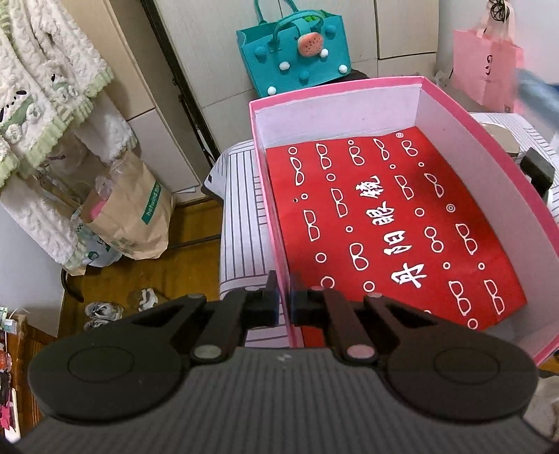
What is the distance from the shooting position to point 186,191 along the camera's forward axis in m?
1.210

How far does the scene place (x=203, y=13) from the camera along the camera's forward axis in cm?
57.7

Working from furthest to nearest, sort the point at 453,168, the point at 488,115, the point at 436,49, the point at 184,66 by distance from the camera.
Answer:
the point at 436,49 > the point at 184,66 > the point at 488,115 > the point at 453,168

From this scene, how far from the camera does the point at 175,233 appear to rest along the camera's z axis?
1.141m

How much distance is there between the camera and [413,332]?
0.209 feet

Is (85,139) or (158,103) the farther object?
(158,103)

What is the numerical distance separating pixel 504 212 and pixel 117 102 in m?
1.123

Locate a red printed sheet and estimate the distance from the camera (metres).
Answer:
[394,230], 0.217 metres

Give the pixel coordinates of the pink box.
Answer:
(270, 217)

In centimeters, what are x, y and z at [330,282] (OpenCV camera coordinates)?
(3.8, 5.0, 19.6)

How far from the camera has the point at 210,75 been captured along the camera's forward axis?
74.6cm

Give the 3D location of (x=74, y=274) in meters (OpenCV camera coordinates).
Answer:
(-0.999, 0.279, 0.944)

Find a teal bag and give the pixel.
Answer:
[297,56]

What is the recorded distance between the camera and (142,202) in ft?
2.757

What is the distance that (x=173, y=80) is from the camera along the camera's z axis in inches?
36.72

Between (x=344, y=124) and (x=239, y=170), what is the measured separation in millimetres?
155

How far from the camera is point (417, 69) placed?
0.919 m

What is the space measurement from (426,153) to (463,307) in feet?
0.575

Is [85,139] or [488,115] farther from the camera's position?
[85,139]

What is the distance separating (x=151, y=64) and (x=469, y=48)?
46.89 inches
